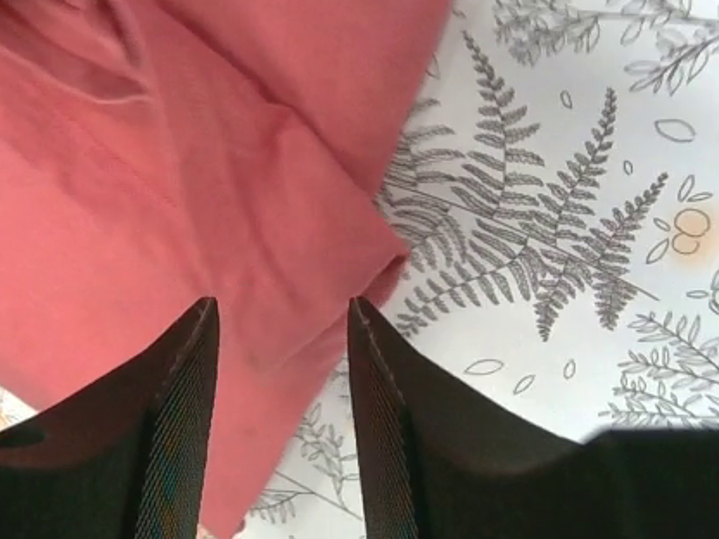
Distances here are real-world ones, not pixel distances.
Between point (649, 244) and point (277, 258), what's the distance? Answer in a sentence. Measured point to point, point (649, 244) and point (277, 258) are 4.2 inches apart.
Point (692, 52) is how far from the camera? Answer in a sentence. The photo places point (692, 52) at a depth of 7.3 inches.
How far back from the lens is point (649, 244)? Answer in a sentence. Point (649, 244) has a depth from the camera of 8.1 inches.
Answer this for the image: point (156, 66) closer to the camera than point (68, 351)? Yes or no? yes
how far is point (649, 403) from point (156, 66) in real life
Answer in a sentence. Point (649, 403) lies at a distance from point (156, 66) of about 7.1 inches.
From point (386, 4), how far is point (692, 52)? Answer in a sentence. The Euclidean distance from point (386, 4) to point (692, 52) measures 3.3 inches.
How far does point (277, 258) lie from the point of view of this shot? Answer in a sentence. Judging by eye, point (277, 258) is 7.7 inches from the camera.
